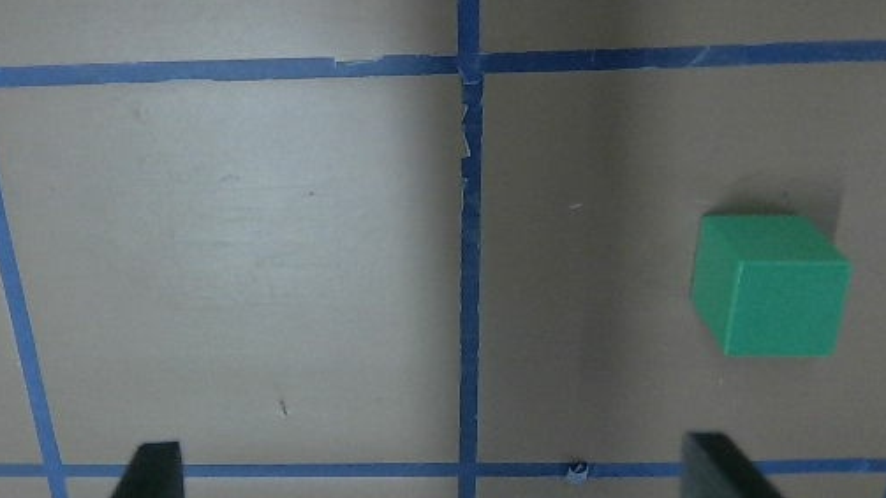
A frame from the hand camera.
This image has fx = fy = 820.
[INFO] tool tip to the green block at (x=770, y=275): 10.1 in
